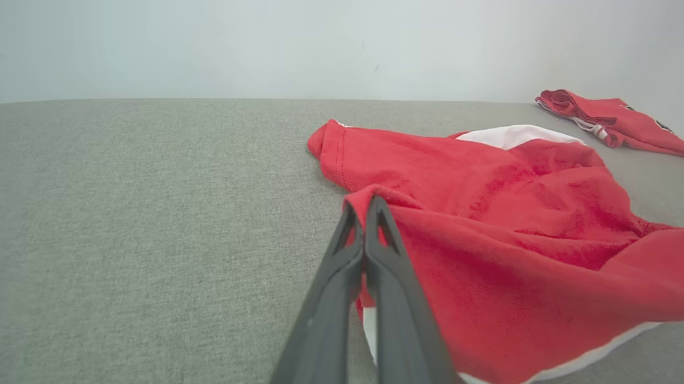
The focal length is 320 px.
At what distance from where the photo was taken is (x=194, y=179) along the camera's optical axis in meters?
0.259

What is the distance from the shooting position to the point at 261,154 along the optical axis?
29.5 cm

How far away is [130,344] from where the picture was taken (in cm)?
16.3

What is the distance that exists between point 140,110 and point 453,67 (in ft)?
1.851

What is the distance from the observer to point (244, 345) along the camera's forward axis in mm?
168

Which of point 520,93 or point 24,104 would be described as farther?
point 520,93

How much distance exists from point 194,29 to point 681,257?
0.624 meters

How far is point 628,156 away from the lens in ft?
1.325

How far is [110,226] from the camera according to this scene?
21.5cm

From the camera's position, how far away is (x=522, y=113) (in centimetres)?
48.6

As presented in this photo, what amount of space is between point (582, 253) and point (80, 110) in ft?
1.586

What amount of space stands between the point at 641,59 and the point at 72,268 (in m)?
1.158

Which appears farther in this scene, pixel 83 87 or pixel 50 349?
pixel 83 87

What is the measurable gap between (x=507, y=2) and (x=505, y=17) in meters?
0.028

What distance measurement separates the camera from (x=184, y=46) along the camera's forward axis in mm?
510

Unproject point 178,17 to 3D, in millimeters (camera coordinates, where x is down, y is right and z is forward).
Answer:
(-265, -247, 486)

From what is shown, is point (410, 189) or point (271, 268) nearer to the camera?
point (271, 268)

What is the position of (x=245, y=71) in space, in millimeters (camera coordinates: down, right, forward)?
(-208, -165, 555)

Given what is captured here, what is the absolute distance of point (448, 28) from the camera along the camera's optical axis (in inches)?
23.38

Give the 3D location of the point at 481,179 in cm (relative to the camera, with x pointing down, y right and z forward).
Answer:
(-1.1, 12.1, 26.5)

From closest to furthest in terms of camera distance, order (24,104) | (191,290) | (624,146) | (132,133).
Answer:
1. (191,290)
2. (132,133)
3. (24,104)
4. (624,146)

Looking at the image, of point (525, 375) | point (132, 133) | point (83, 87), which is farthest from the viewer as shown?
point (83, 87)

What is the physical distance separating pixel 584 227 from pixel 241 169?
0.290 metres
